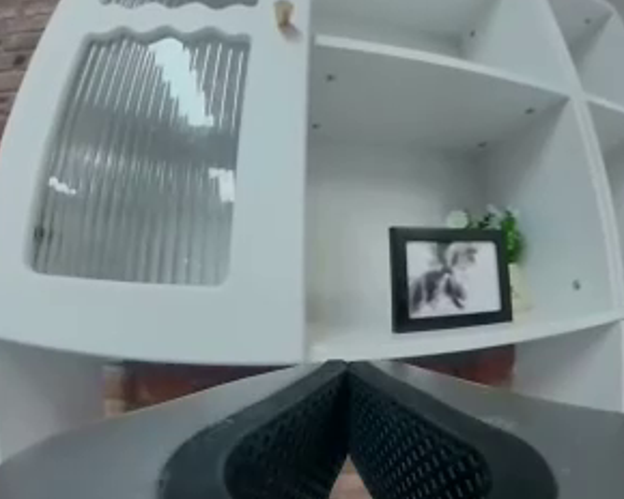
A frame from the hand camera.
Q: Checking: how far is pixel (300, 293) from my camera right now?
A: about 25.9 cm
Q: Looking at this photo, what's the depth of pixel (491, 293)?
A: about 35.2 cm
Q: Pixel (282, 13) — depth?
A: about 27.2 cm
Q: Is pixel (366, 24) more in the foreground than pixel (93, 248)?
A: nope
